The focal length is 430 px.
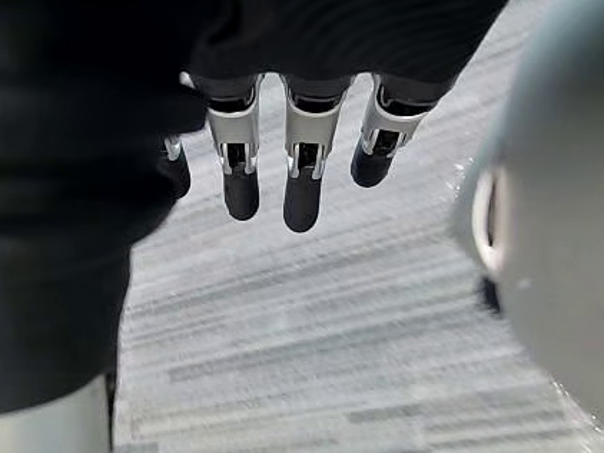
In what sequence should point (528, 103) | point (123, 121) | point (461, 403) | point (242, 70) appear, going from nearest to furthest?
point (123, 121) → point (242, 70) → point (528, 103) → point (461, 403)

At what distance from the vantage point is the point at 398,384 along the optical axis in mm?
547

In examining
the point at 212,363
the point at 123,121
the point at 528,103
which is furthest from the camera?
the point at 212,363

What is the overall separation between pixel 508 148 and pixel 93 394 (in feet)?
0.304

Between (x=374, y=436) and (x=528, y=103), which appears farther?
(x=374, y=436)

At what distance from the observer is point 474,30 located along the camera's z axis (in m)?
0.068

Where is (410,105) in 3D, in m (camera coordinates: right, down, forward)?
(0.024, -0.027, 0.100)

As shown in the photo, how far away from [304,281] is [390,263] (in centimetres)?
12.3

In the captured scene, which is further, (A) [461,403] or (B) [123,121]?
(A) [461,403]

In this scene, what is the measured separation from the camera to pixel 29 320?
0.159 ft

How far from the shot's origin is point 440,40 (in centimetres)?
6.8

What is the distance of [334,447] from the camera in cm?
56.1

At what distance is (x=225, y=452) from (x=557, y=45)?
664mm

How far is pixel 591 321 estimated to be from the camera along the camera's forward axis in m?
0.085

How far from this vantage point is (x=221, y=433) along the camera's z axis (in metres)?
0.623

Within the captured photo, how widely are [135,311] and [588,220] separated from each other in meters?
0.738

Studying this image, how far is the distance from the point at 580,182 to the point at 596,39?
0.024 meters

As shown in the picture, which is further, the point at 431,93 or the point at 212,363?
the point at 212,363

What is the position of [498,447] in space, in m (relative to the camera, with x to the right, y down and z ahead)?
(0.221, 0.250, 0.500)

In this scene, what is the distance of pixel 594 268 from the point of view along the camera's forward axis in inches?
3.20

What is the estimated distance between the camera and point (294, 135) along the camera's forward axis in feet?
0.442

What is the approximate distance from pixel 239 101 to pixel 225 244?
1.896ft

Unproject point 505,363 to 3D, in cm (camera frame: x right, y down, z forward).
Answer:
(23.3, 15.8, 51.3)
